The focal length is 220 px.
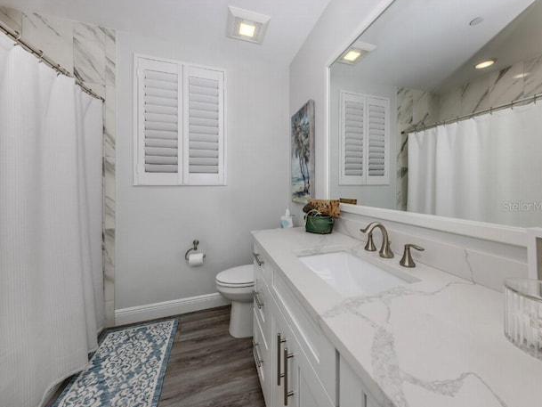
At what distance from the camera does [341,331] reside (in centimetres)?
44

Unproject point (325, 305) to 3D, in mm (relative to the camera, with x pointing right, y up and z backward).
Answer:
(139, -259, -547)

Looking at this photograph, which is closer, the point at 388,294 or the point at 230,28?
the point at 388,294

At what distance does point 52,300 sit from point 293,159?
1876mm

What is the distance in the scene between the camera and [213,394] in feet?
3.80

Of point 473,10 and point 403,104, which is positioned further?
point 403,104

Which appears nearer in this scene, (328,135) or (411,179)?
(411,179)

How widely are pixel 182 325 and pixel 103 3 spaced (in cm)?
240

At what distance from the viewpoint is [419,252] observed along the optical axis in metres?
0.85

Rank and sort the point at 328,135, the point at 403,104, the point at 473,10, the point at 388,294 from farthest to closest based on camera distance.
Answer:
the point at 328,135 > the point at 403,104 > the point at 473,10 > the point at 388,294

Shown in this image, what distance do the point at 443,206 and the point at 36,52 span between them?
194 centimetres

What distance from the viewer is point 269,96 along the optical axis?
2139 mm

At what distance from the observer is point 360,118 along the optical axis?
1196 millimetres

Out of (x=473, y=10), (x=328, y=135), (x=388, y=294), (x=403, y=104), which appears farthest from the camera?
(x=328, y=135)

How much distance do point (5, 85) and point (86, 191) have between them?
68cm

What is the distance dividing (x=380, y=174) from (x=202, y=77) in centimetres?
171

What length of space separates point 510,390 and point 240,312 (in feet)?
5.00

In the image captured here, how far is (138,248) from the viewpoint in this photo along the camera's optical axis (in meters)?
1.81

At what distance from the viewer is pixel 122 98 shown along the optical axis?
1.75 meters

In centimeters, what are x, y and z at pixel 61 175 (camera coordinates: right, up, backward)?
(-114, 15, -118)

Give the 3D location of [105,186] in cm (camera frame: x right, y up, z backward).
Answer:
(-132, 13, -172)

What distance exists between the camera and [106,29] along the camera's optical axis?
1700 mm

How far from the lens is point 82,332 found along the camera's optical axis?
125 cm
